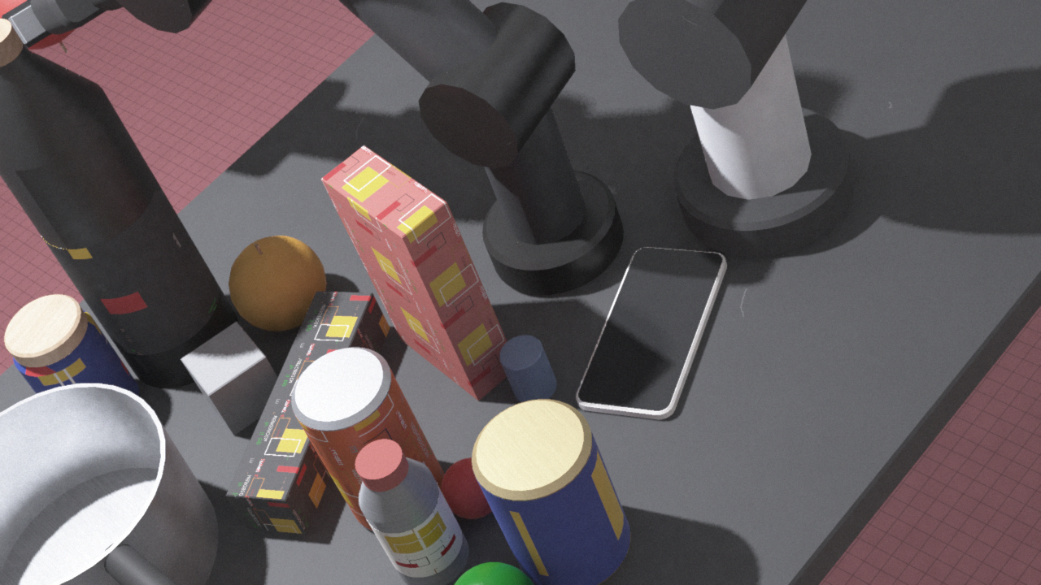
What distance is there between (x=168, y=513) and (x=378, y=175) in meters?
0.257

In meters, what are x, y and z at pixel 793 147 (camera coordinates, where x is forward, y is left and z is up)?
(1.228, -0.187, 0.100)

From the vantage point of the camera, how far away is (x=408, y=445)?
1138 millimetres

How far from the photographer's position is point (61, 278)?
2.943 m

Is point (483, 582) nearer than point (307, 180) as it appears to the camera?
Yes

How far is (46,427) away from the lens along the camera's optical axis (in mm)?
1244

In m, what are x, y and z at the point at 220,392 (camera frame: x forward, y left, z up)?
(1.252, 0.210, -0.070)

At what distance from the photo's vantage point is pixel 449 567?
1.137 m

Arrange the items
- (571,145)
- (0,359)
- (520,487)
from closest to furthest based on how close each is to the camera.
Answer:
(520,487) → (571,145) → (0,359)

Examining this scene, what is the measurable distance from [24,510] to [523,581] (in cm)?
40.2

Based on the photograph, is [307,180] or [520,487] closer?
[520,487]

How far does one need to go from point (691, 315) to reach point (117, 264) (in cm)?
39.7

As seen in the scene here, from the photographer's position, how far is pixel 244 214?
1.441m

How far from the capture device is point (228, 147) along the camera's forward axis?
3.052 m

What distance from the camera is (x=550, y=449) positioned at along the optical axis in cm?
105.2

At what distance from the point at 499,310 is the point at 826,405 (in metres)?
0.260

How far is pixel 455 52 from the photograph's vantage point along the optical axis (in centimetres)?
116.6
